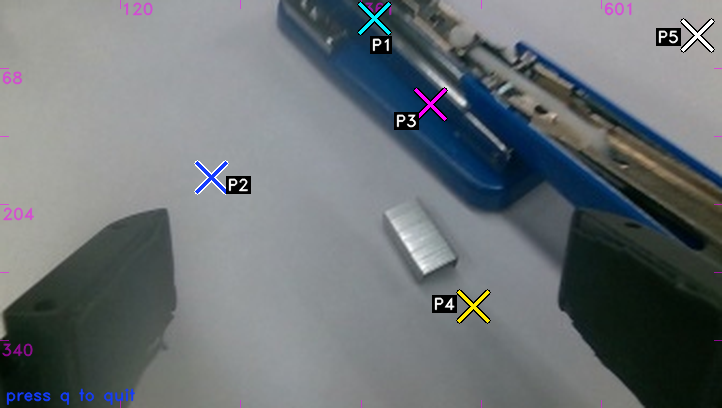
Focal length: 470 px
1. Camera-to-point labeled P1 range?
17.0 cm
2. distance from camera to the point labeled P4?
14.1 cm
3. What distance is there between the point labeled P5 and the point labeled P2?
19.3 cm
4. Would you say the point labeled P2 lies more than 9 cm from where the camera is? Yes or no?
Yes
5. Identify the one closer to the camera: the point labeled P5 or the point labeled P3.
The point labeled P3
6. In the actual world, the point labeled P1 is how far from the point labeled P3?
3.9 cm
